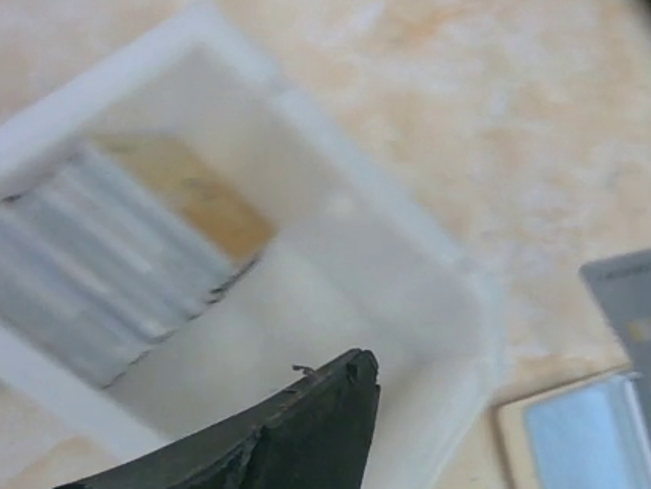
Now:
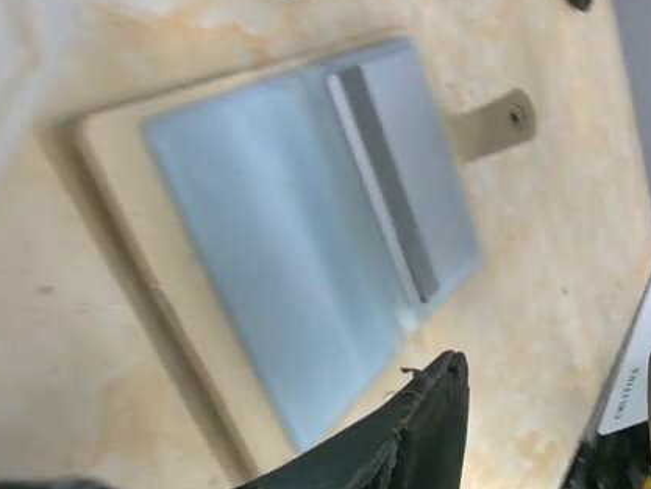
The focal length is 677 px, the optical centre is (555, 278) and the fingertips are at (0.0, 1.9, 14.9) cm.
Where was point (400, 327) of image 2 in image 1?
out of view
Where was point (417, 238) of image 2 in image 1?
out of view
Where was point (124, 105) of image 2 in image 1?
[518, 400]
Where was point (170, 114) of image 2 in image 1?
[538, 404]
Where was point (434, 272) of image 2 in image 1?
out of view
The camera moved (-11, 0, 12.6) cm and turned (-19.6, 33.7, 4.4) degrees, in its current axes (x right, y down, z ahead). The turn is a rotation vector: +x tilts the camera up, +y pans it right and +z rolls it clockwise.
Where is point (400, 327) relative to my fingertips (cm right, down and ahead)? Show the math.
In image 1: out of view, so can't triangulate
Depth ≈ 23.7 cm
Right of the camera = (x - centre x) × depth / focal length = (400 - 555) × 23.7 / 677 = -5.4 cm
Down from the camera = (y - centre y) × depth / focal length = (327 - 278) × 23.7 / 677 = 1.7 cm
From the fingertips = (right, down, depth) - fingertips = (-5.4, 1.7, 23.7) - (0.0, 1.9, 14.9) = (-5.4, -0.2, 8.8) cm
Between the fingers? no
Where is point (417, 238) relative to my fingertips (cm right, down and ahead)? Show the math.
In image 1: out of view, so can't triangulate
Depth ≈ 25.1 cm
Right of the camera = (x - centre x) × depth / focal length = (417 - 555) × 25.1 / 677 = -5.1 cm
Down from the camera = (y - centre y) × depth / focal length = (238 - 278) × 25.1 / 677 = -1.5 cm
From the fingertips = (right, down, depth) - fingertips = (-5.1, -1.5, 25.1) - (0.0, 1.9, 14.9) = (-5.1, -3.4, 10.2) cm
Between the fingers? no
